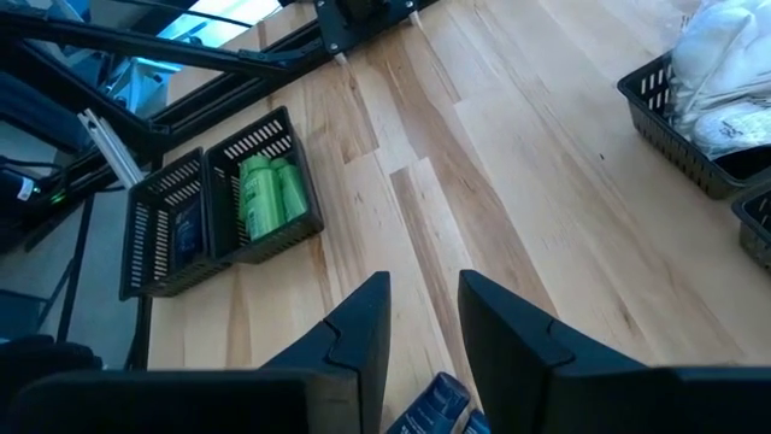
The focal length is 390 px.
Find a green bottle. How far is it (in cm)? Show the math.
Pixel: (263, 204)
Opposite edges: (243, 199), (280, 195)
Apparent span = √((280 − 243)² + (199 − 195)²) = 37 px
Actual span ≈ 3.9 cm
Depth = focal length × actual span ÷ apparent span = 390 × 3.9 ÷ 37 = 41.1 cm
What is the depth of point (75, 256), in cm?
200.9
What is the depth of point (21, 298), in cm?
190.5
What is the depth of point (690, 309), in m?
0.26
